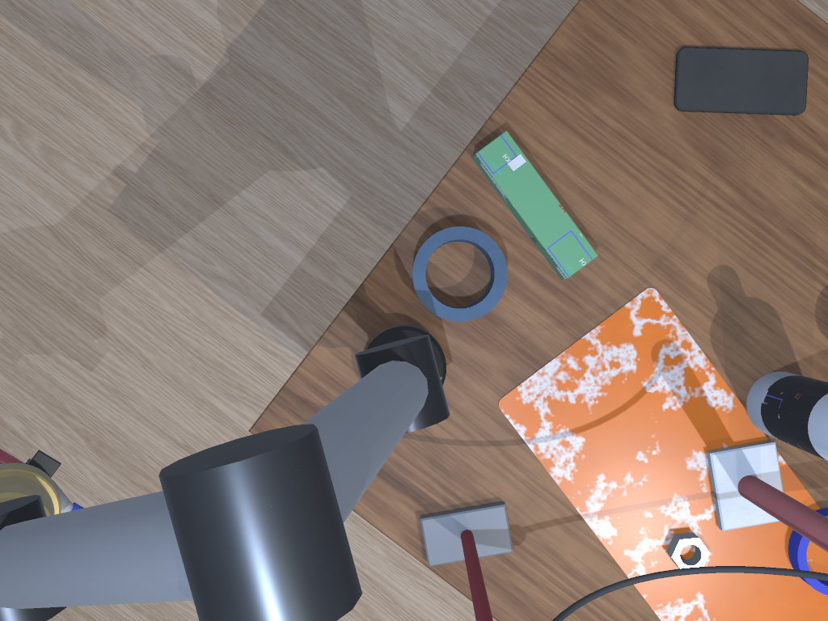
| camera-to-nut at (x=682, y=542) distance | 94.8 centimetres |
| the phone at (x=741, y=81) z distance from camera | 94.3 centimetres |
| more distant of pixel (x=569, y=608) / the box at (x=534, y=205) | the box at (x=534, y=205) |
| pixel (x=722, y=509) compared to pixel (x=364, y=29), nearer | pixel (x=722, y=509) |
| pixel (x=746, y=254) depth (from camera) | 95.8 centimetres |
| depth to pixel (x=546, y=559) | 97.1 centimetres |
